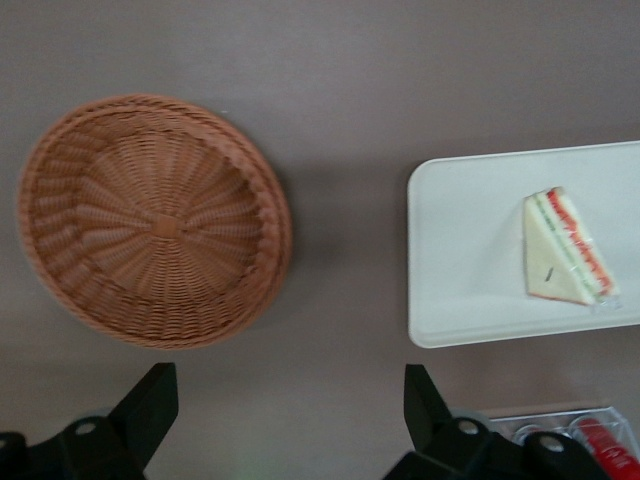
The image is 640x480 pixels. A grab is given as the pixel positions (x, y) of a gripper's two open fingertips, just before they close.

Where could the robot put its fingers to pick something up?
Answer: [[553, 301], [615, 262]]

